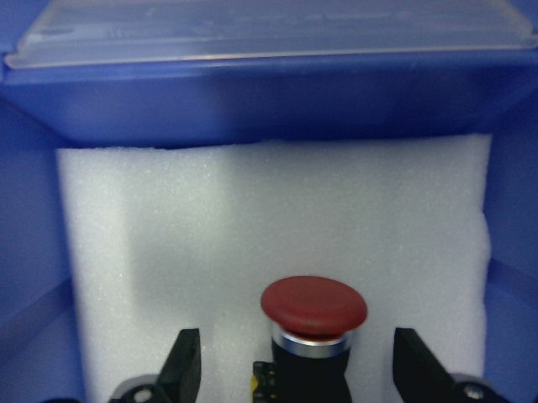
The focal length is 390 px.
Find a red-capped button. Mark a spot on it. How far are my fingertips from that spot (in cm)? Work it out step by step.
Where the fingertips would meet: pixel (301, 342), depth ≈ 16.0 cm
Red-capped button: pixel (313, 306), depth ≈ 13.4 cm
Forward = object depth - fingertip depth = 13.4 - 16.0 = -2.6 cm
Right of the fingertips ≈ 0.2 cm
Down from the fingertips ≈ -2.2 cm
Straight-line distance = √(forward² + right² + down²) = √((-2.6)² + 0.2² + (-2.2)²) = 3.4 cm
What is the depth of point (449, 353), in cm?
16.9
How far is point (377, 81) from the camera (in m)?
0.12
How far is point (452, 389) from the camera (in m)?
0.11
